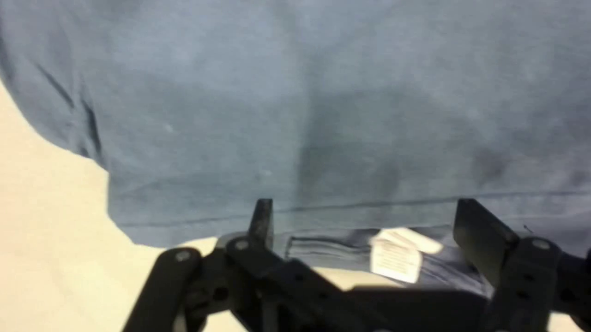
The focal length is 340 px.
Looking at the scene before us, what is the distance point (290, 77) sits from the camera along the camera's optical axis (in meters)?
0.173

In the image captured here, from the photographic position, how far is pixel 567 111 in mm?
162

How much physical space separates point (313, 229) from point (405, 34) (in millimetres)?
120

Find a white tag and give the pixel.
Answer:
[396, 262]

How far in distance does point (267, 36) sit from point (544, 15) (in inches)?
4.90

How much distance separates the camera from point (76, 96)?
193 mm

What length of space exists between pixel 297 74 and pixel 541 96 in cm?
11.8

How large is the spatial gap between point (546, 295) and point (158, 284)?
102mm

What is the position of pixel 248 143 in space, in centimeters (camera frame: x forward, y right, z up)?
(19.2, -2.7, 1.4)

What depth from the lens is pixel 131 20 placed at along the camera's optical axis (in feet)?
0.561

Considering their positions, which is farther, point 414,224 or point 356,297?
point 414,224

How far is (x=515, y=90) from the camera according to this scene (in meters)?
0.164

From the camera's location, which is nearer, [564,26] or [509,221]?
[564,26]

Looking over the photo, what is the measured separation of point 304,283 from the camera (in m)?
0.089

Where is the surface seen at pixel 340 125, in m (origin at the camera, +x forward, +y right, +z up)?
(0.183, 0.024, 0.023)

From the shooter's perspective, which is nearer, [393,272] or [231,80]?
[231,80]

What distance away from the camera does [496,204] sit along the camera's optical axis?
0.187 m

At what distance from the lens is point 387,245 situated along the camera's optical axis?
0.211 m
